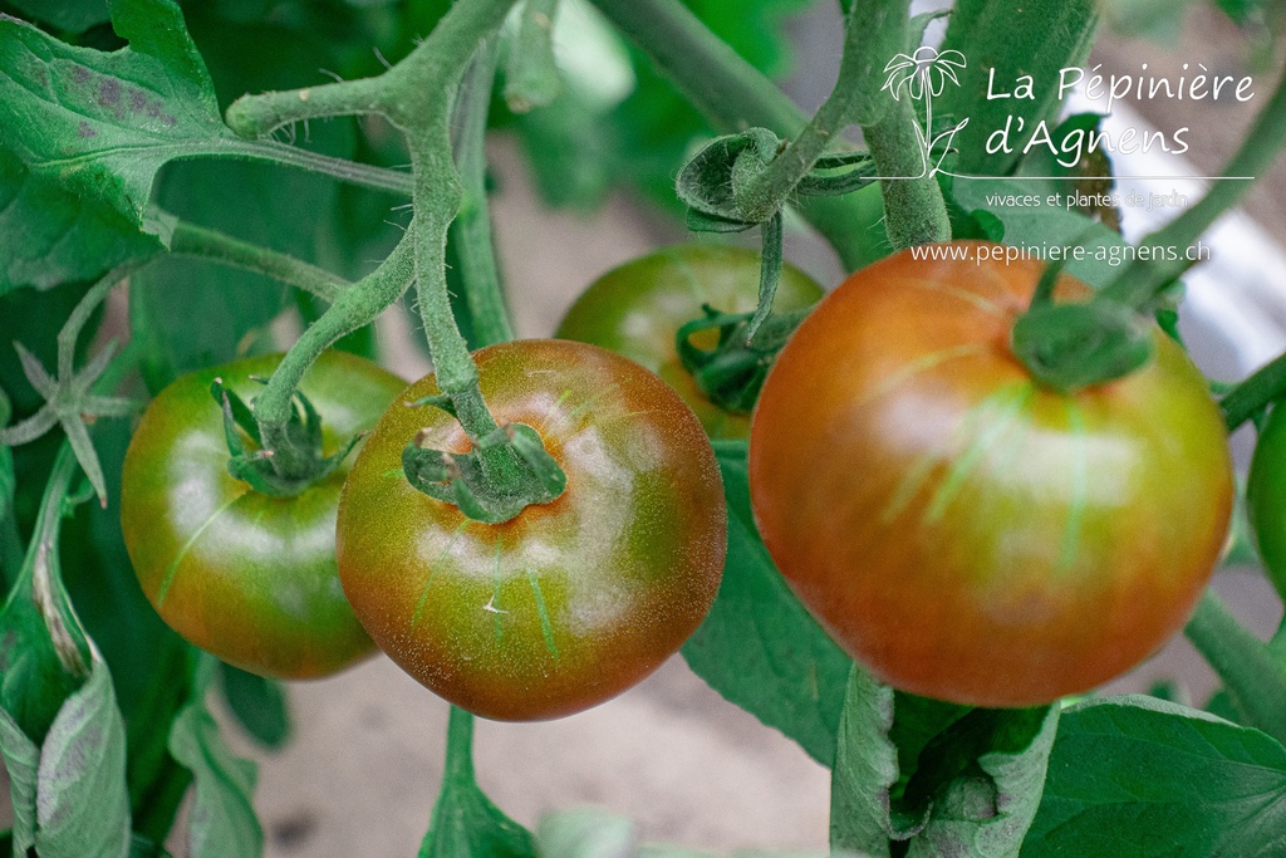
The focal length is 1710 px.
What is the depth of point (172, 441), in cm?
32.6
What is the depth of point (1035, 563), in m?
0.221
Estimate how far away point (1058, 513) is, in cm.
22.0
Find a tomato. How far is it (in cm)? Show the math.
Pixel: (981, 490)
Opposite edges: (769, 378), (1193, 598)
Apparent size = √((1193 − 769)² + (598 − 378)²) = 478 px
Real size ≈ 6.3 cm
Distance = focal length × real size / apparent size = 1710 × 6.3 / 478 = 22.5 cm
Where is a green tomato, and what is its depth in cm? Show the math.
Pixel: (550, 555)
Opposite edges: (377, 641), (705, 436)
Apparent size = √((705 − 377)² + (641 − 436)²) = 387 px
Real size ≈ 6.2 cm
Distance = focal length × real size / apparent size = 1710 × 6.2 / 387 = 27.4 cm
